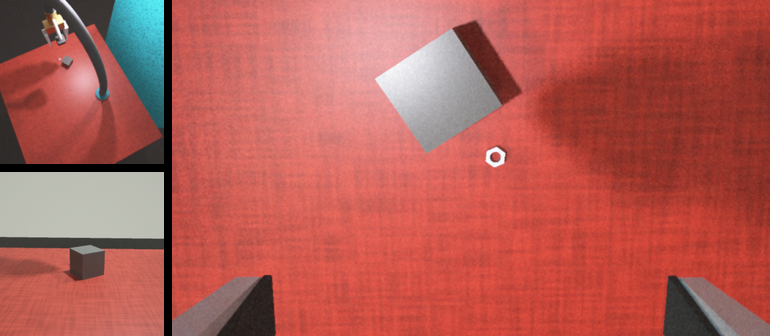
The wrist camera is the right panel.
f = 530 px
What distance lies between the nut seen at [498, 160] and the tips of the gripper, in centimetres?
Answer:
Around 27.0 cm
